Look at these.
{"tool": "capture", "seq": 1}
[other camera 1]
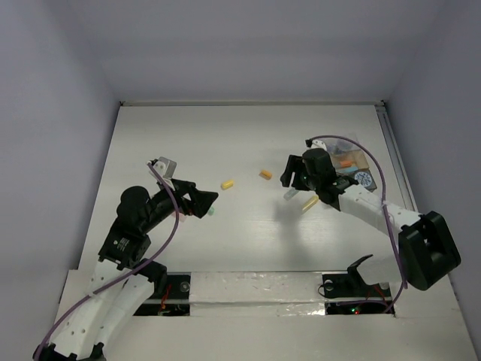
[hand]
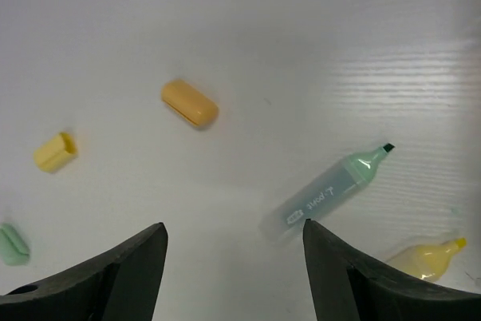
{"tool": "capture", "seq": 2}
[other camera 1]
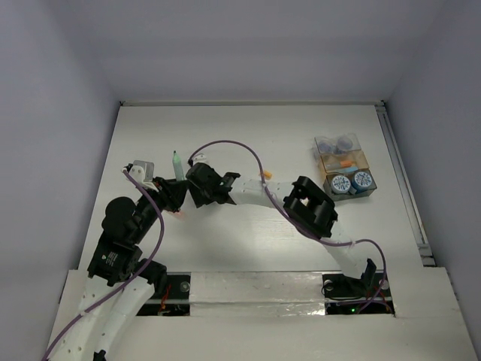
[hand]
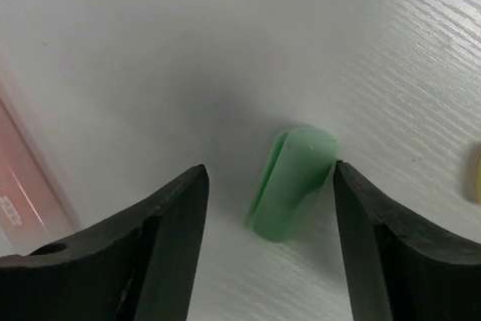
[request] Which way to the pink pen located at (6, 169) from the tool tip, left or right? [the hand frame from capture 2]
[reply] left
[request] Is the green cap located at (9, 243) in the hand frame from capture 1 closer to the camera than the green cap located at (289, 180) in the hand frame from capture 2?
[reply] no
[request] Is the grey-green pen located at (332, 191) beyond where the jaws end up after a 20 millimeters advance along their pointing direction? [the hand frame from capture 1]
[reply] yes
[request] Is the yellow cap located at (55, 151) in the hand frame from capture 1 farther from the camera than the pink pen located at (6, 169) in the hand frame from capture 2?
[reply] yes
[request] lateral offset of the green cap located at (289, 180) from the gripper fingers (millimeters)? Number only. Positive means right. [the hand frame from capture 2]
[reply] +7
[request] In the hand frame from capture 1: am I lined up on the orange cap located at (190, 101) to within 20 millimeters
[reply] no
